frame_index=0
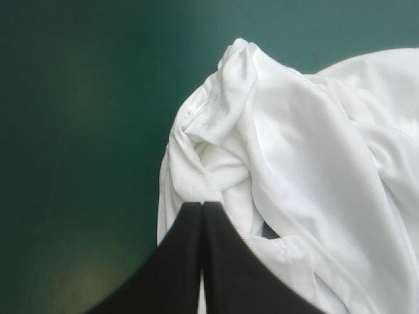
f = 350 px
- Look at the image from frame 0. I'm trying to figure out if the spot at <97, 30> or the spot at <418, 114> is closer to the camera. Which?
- The spot at <418, 114>.
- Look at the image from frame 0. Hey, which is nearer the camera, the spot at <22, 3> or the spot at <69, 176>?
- The spot at <69, 176>.
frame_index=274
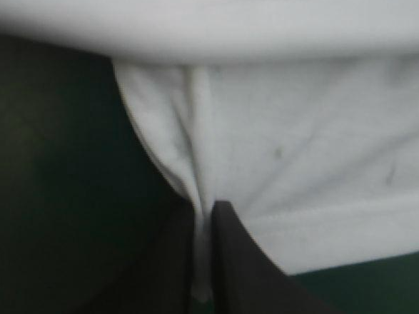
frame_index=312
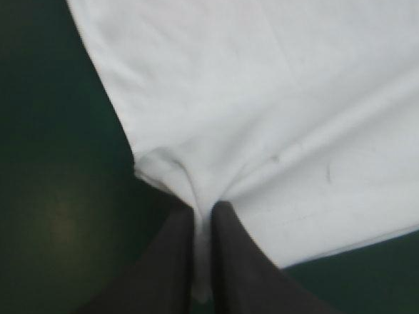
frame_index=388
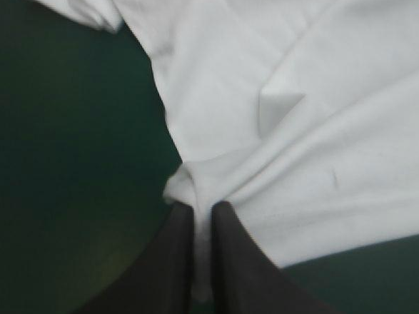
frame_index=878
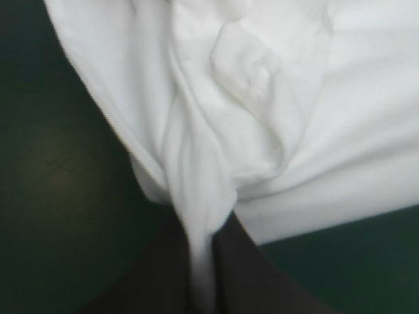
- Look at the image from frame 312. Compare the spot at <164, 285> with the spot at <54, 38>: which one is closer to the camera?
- The spot at <164, 285>.
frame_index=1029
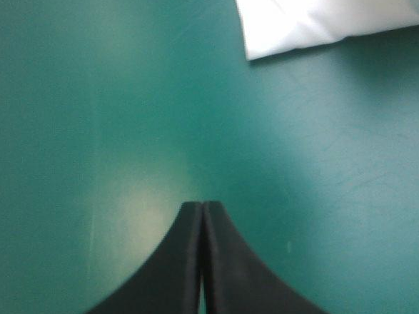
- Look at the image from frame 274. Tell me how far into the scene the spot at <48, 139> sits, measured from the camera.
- 11.2cm.
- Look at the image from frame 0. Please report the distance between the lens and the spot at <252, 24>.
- 39.2cm.
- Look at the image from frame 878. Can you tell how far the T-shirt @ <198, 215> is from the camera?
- 10.1cm.
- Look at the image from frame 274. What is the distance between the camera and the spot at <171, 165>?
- 11.2cm.
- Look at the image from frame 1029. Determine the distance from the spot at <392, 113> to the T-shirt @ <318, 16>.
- 9.8cm.
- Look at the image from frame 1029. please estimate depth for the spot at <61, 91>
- 34.9cm.
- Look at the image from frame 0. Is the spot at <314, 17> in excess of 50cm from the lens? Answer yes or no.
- No.
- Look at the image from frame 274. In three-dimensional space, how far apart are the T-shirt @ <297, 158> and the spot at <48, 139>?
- 8.4cm.
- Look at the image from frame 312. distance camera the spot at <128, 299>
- 6.7cm.
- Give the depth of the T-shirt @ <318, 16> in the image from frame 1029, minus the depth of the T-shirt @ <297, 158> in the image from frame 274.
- 16.3cm.
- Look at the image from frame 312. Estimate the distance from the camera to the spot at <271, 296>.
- 6.8cm.
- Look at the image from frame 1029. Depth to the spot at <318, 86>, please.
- 29.2cm.
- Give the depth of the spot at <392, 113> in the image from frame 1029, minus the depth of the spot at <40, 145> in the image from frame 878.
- 10.1cm.
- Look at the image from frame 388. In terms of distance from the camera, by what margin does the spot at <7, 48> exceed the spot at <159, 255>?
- 20.2cm.
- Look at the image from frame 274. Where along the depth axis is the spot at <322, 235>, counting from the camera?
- 14.1cm.
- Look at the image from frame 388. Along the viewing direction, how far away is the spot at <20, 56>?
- 28.4cm.
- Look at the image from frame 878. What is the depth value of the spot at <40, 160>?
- 17.8cm.
